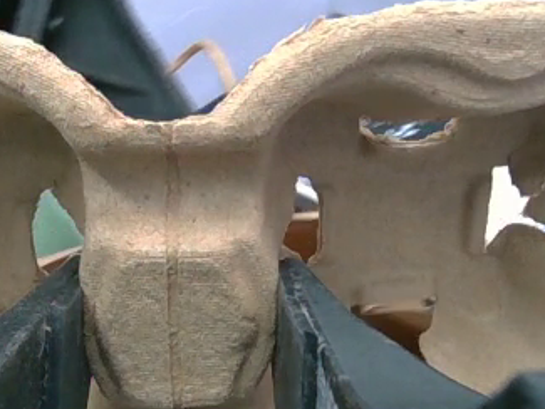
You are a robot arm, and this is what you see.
Compute the depth of point (193,309) in camera coordinates. No need to be exact.

0.12 m.

Determine whether point (394,393) is located at a distance greater than 0.062 m from the camera. Write 1 for yes and 0 for no.

1

dist point (394,393) to point (193,309)? No need to be exact.

0.05 m.

depth from camera for point (128,215)
No need to be exact.

0.12 m.

Estimate, in the real 3D scene, the distance from point (342,57) to point (485,36). No need to be exact.

0.02 m.

